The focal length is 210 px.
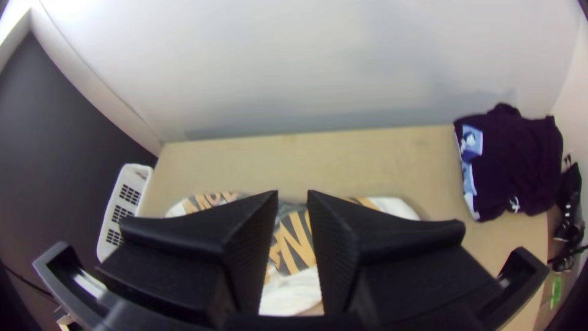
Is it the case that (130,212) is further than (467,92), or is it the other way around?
(130,212)

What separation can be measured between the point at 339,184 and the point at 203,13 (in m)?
0.496

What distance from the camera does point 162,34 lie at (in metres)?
0.461

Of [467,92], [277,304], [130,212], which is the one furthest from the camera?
[130,212]

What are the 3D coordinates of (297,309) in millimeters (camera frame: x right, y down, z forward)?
(6, 287, 271)

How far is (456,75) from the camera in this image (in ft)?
1.248

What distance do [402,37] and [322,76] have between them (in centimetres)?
22.1

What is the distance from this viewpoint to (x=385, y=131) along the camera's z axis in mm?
426

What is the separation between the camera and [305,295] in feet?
0.912

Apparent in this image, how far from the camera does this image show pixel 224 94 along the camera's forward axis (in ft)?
2.120

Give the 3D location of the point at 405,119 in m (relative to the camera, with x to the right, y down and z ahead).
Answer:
(0.326, -0.062, 0.554)

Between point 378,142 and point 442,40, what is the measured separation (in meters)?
0.274

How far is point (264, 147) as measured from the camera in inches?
21.19

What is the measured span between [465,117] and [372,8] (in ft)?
0.904

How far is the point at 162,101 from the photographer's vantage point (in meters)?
0.764

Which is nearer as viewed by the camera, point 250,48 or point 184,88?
point 250,48

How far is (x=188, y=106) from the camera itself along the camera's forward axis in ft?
2.479

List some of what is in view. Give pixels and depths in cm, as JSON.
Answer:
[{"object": "printed shirt", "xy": [294, 241], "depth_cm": 36.2}]
